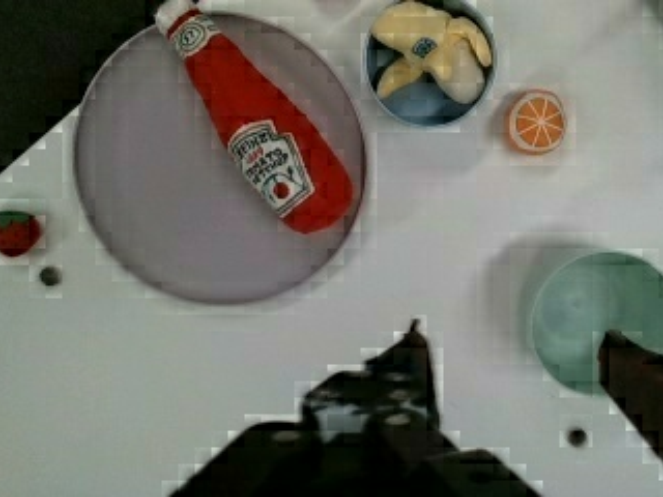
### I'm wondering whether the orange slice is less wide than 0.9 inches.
no

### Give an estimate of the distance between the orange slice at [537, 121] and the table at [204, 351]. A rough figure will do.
Just about 14 inches.

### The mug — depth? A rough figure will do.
About 22 inches from the camera.

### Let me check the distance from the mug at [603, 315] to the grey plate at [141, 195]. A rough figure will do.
Just about 17 inches.

